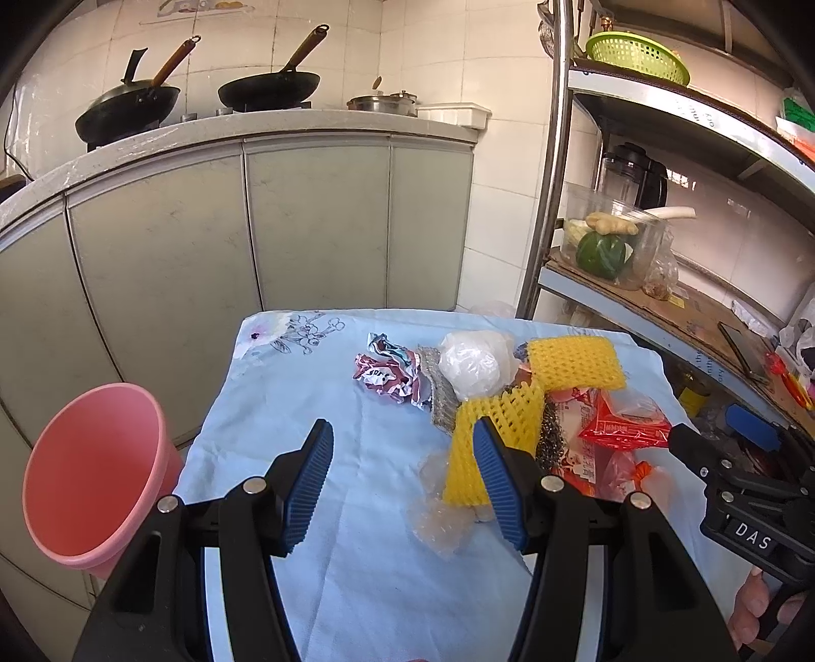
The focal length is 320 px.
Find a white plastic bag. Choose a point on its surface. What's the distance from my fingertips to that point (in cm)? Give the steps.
Where the fingertips would meet: at (404, 427), depth ≈ 13.1 cm
White plastic bag: at (477, 361), depth ≈ 21.5 cm
Forward = object depth - fingertip depth = 21.5 - 13.1 = 8.4 cm
Right of the fingertips ≈ 5.0 cm
Down from the fingertips ≈ -2.4 cm
Distance = sqrt(forward^2 + right^2 + down^2) = sqrt(8.4^2 + 5.0^2 + (-2.4)^2) = 10.1 cm
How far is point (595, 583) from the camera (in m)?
0.139
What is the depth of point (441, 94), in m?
0.890
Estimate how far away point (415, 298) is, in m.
1.088
